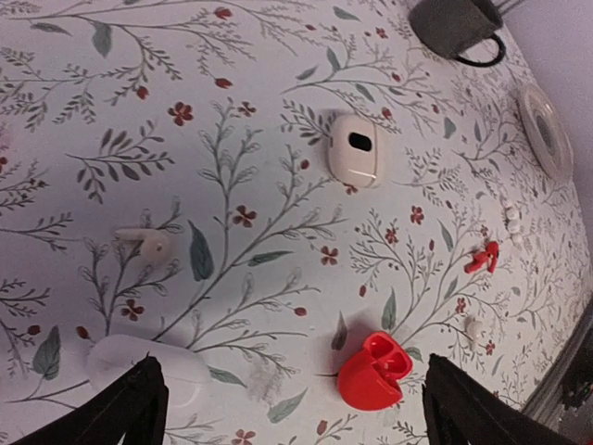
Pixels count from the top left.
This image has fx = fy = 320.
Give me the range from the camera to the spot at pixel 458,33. ~28.3cm.
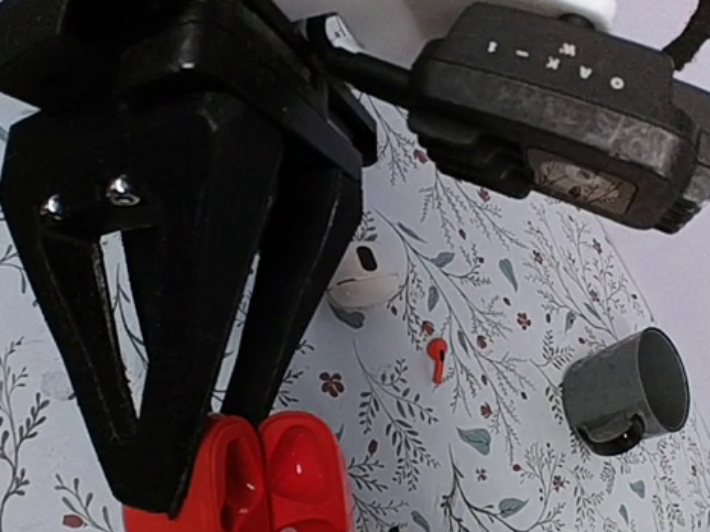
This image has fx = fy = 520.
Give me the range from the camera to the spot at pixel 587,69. ~7.0cm.
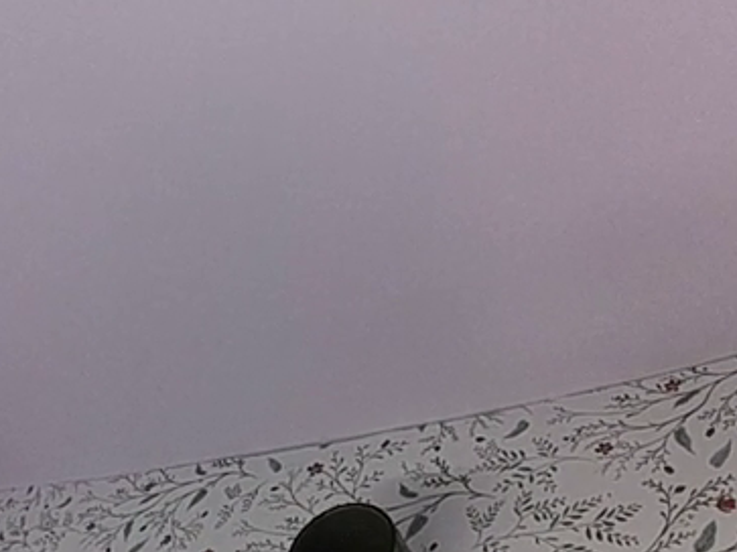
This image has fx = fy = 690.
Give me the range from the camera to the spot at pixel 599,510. ~51.7cm.
